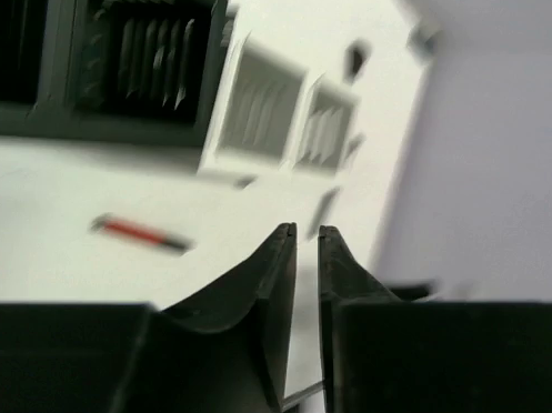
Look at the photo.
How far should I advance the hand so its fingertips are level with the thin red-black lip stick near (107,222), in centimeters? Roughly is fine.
13 cm.

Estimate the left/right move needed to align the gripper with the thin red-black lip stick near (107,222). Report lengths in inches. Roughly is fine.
7 in to the left.

